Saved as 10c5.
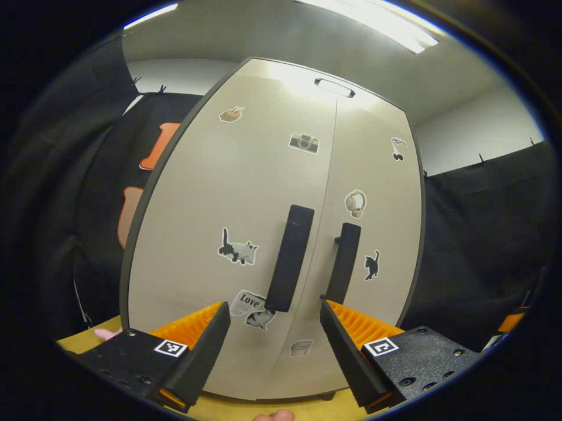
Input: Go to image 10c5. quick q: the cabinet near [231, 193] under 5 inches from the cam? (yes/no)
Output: No.
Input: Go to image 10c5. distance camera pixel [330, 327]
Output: It's about 4.4 inches away.
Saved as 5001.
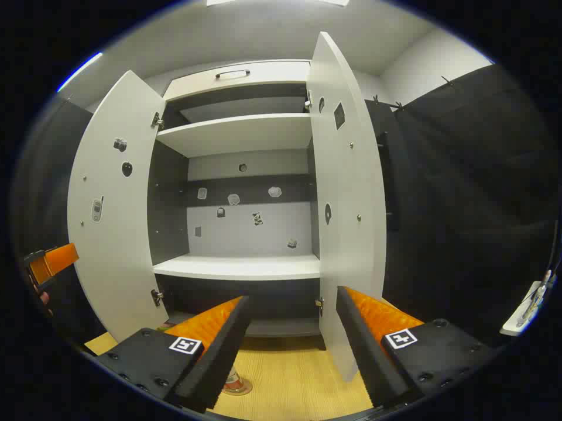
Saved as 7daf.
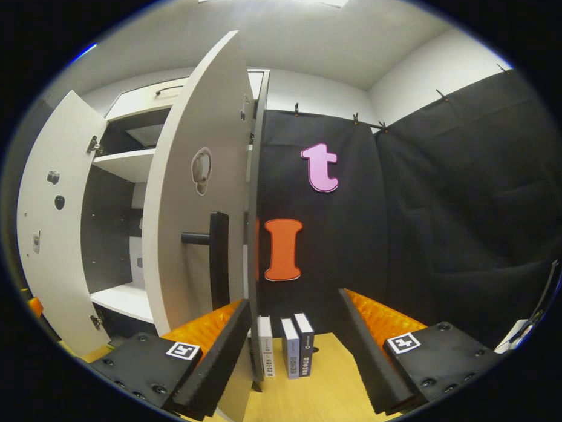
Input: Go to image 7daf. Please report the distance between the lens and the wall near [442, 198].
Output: 24.7 inches.
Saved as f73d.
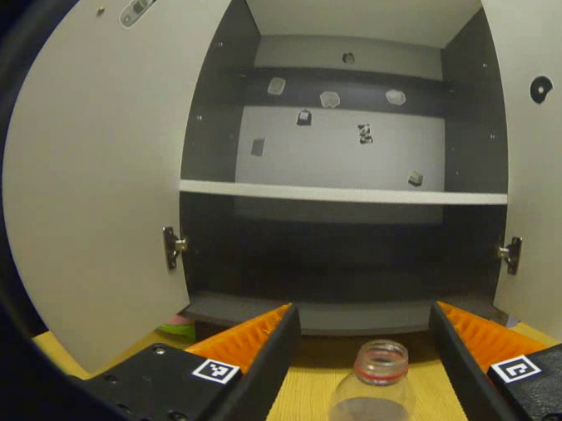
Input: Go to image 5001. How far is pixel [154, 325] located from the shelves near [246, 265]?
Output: That's roughly 14.9 inches.
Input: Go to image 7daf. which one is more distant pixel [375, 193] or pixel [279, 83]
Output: It's pixel [279, 83].
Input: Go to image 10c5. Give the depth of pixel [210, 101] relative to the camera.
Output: 11.0 inches, roughly.
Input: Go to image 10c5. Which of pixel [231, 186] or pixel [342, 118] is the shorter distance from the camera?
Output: I'd say pixel [231, 186].
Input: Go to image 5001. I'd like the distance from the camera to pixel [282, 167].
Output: Its depth is about 28.1 inches.
